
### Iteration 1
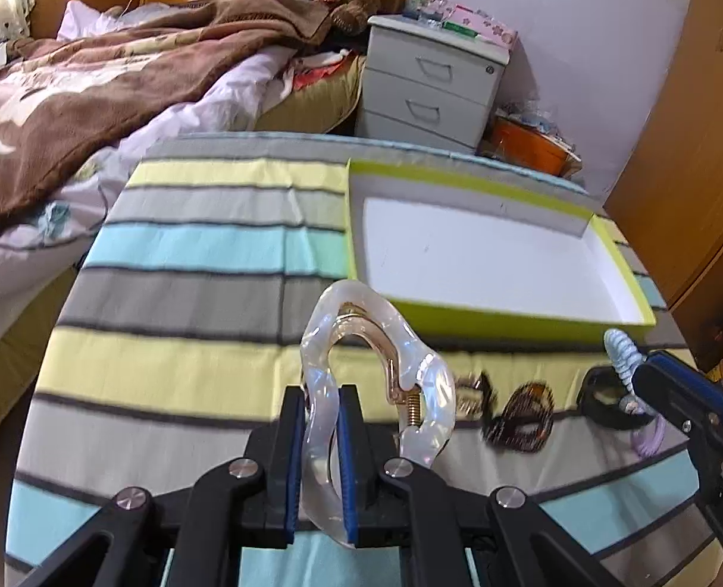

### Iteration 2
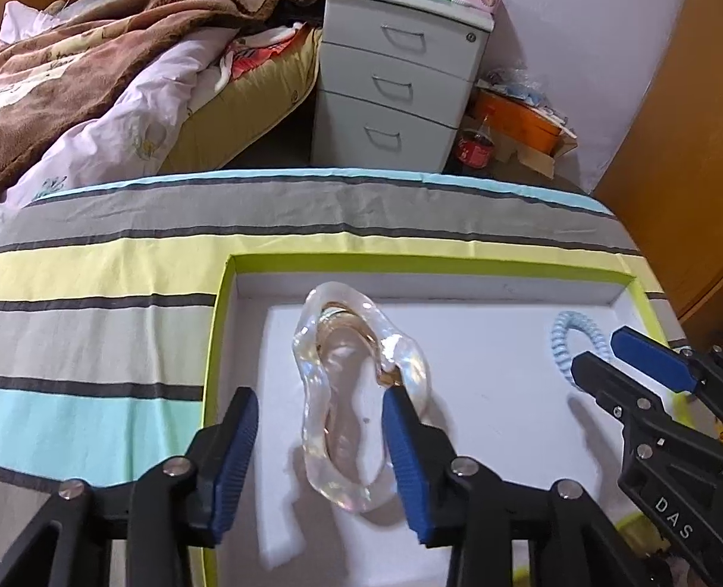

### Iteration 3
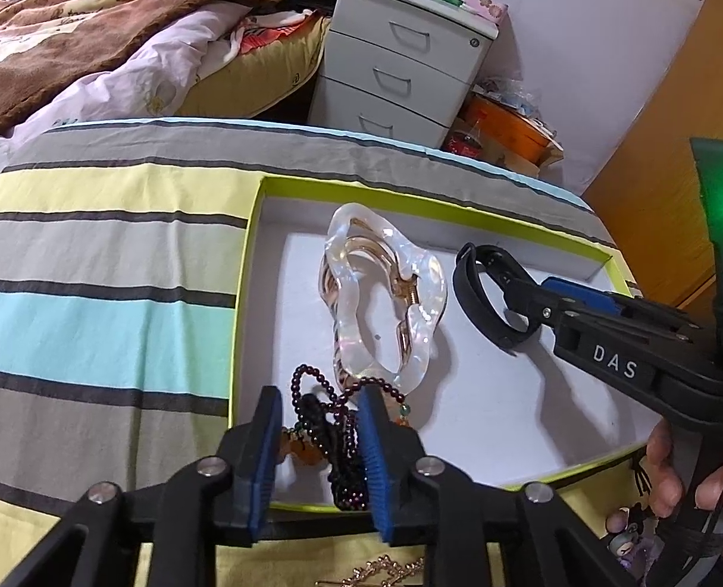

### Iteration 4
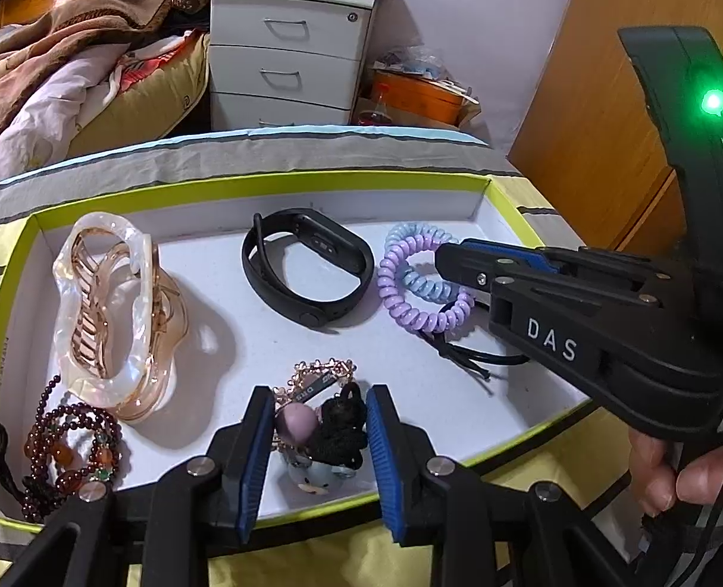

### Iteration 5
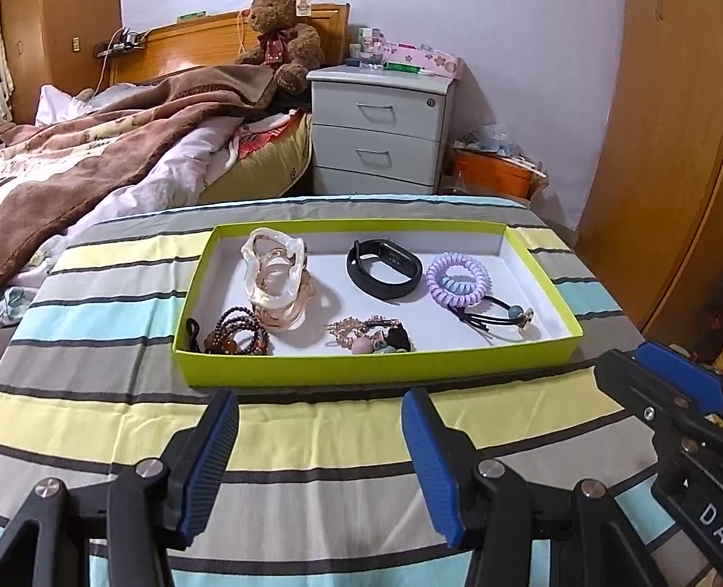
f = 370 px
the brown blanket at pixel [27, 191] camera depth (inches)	20
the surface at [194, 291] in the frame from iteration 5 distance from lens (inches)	9
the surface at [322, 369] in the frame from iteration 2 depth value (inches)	5
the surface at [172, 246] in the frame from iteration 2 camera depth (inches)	8
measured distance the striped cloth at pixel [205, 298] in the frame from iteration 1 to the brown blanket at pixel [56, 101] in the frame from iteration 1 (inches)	25
